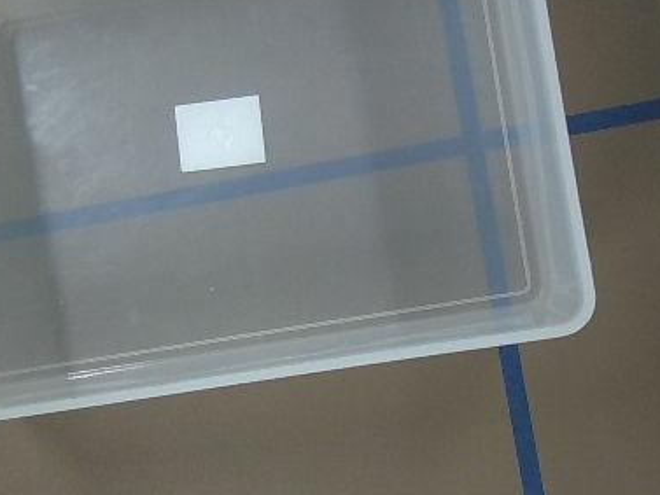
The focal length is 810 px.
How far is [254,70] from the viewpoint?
429 millimetres

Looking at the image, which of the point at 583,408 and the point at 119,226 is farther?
the point at 119,226

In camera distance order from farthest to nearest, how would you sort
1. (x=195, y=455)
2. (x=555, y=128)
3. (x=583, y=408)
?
1. (x=195, y=455)
2. (x=583, y=408)
3. (x=555, y=128)

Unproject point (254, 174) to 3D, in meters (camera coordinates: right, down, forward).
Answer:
(-0.038, -0.038, 0.427)

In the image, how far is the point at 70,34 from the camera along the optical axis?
447 mm

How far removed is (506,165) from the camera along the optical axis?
0.406m

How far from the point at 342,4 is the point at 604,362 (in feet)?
0.737

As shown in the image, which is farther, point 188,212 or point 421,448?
point 188,212

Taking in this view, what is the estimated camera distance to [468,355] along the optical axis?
1.326 ft

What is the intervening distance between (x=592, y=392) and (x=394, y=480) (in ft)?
0.358

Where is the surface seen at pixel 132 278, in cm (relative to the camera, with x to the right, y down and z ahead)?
(-10.2, 1.7, 43.5)

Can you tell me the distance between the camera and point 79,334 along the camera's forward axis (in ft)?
1.437

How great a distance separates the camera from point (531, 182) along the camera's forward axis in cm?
38.5

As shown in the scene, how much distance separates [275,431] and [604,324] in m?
0.175

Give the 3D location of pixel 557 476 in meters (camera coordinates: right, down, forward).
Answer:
(0.113, 0.115, 0.394)

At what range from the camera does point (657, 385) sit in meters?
0.388

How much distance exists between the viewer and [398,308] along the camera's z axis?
0.410 metres

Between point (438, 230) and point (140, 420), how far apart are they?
18.3 centimetres

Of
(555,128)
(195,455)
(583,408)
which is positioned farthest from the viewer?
(195,455)

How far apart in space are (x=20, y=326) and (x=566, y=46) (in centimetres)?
31.7

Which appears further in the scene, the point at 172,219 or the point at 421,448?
the point at 172,219

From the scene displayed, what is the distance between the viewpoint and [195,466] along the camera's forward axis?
1.392 ft

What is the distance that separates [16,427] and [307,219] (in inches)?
7.46
